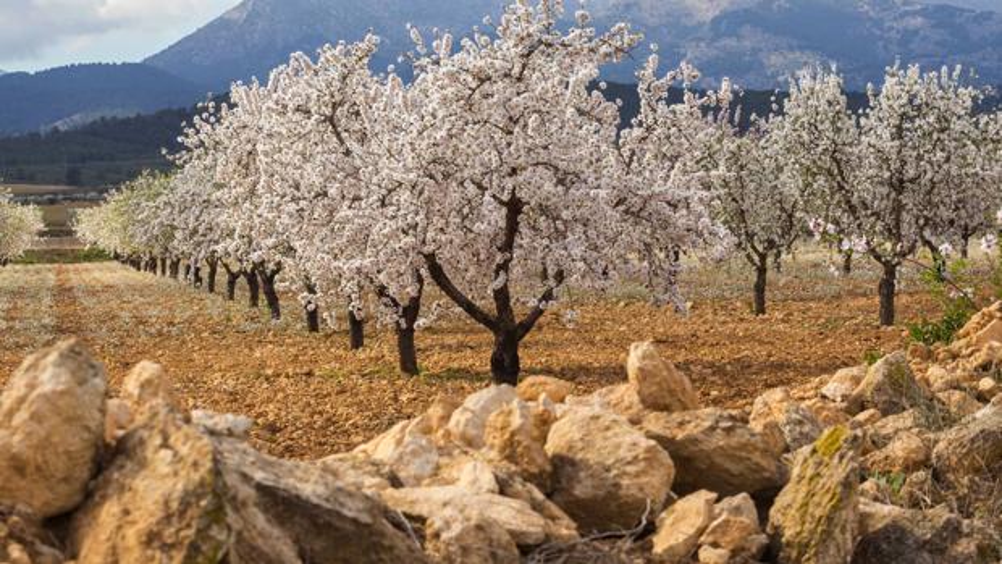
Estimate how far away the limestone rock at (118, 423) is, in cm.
628.1
